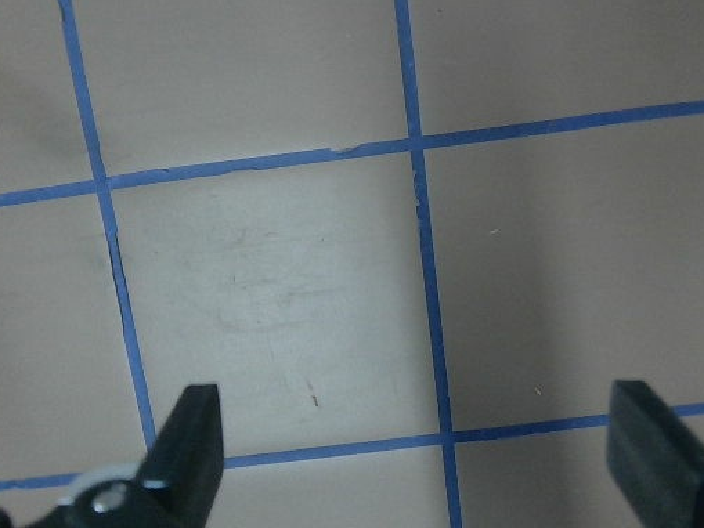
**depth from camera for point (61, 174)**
About 49.0 centimeters

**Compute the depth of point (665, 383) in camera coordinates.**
About 51.3 centimeters

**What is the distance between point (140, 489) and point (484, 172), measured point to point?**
About 41.0 centimeters

